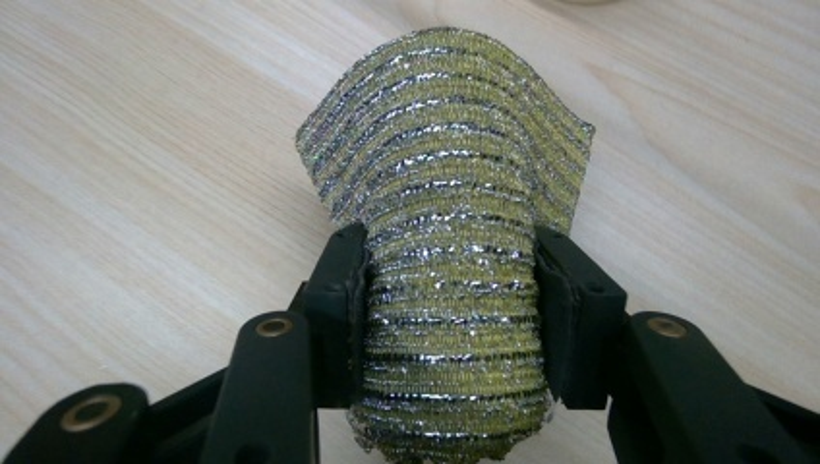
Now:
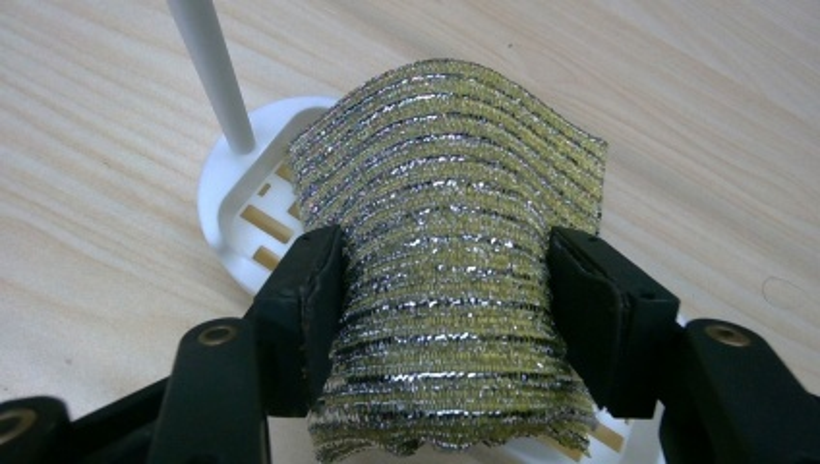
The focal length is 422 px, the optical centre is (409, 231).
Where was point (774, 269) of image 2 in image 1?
out of view
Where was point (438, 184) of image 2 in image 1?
moved
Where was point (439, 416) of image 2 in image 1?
moved
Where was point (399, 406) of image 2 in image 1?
moved
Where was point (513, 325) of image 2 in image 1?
moved
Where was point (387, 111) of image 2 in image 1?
moved
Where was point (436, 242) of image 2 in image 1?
moved
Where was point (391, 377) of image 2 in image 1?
moved
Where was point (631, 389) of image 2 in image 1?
on the gripper
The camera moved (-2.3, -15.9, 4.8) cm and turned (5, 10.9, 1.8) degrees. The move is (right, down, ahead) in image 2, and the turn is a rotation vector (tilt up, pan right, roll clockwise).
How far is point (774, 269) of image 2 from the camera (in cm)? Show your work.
Same point in image 1: out of view, so can't triangulate
Depth by eye ≈ 17.5 cm
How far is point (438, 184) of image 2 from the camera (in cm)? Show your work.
Same point in image 1: it moved, so can't triangulate
Depth by eye ≈ 8.5 cm
